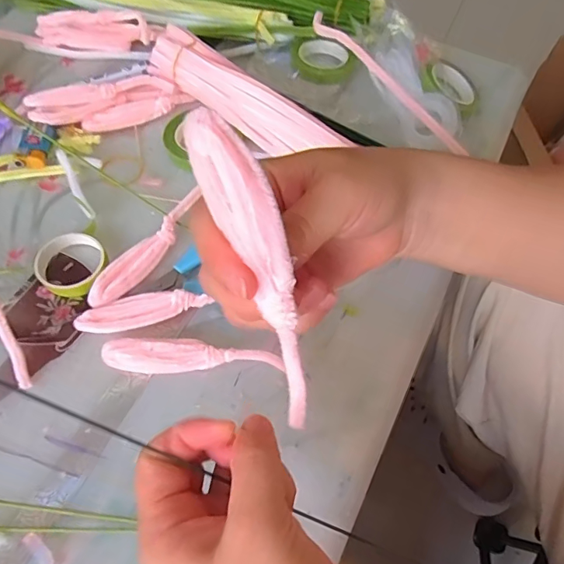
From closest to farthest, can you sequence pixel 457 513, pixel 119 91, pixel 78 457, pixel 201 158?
pixel 201 158 < pixel 78 457 < pixel 119 91 < pixel 457 513

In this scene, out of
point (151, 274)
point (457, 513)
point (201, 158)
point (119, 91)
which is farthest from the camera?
point (457, 513)

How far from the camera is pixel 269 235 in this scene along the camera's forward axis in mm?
173

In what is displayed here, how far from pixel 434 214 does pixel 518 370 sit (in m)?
0.205

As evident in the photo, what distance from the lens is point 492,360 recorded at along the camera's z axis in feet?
1.243

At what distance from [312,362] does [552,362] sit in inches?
7.87

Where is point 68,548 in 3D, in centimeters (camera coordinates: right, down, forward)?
(-12.4, 15.6, 26.1)

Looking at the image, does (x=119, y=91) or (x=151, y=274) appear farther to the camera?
(x=119, y=91)

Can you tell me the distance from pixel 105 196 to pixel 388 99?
0.267 meters

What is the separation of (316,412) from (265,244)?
6.47 inches

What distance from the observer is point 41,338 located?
0.341 meters

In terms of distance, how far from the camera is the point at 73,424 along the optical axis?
0.304 meters

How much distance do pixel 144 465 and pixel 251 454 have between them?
0.050m

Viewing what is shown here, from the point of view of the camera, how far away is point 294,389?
7.67 inches

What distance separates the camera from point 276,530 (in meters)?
0.159

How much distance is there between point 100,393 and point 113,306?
0.063 m

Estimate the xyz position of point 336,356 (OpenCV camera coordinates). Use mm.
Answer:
(40, 55, 328)

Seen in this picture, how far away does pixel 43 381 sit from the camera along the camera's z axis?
1.054 ft

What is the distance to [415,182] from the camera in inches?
9.08

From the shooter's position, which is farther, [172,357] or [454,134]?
[454,134]

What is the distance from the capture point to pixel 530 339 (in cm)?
35.5

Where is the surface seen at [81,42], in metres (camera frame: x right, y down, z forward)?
(-0.197, -0.234, 0.510)

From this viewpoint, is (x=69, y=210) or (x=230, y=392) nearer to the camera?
(x=230, y=392)
